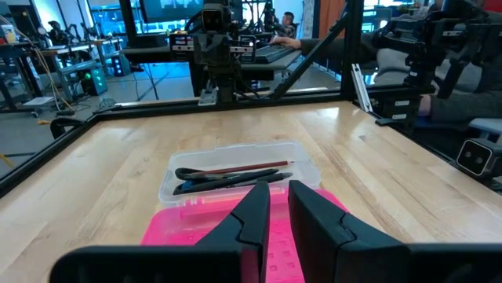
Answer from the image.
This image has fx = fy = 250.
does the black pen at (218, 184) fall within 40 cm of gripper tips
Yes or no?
Yes.
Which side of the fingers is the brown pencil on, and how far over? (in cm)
Right: 4.0 cm.
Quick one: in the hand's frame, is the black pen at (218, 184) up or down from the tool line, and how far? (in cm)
Down: 12.8 cm.
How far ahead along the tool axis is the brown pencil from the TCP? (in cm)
29.7 cm.
